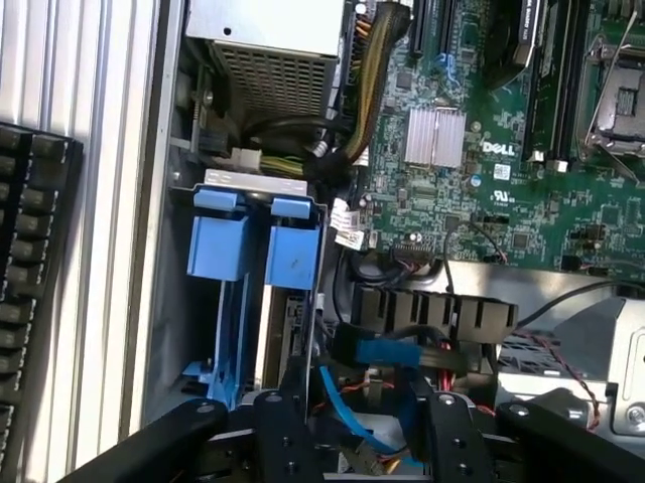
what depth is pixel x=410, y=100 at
31.1 cm.
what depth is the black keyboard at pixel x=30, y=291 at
30.0 cm.
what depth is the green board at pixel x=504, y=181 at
31.8 cm.
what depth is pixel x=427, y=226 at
31.7 cm.
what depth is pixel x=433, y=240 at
31.7 cm.
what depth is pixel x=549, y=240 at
32.3 cm.
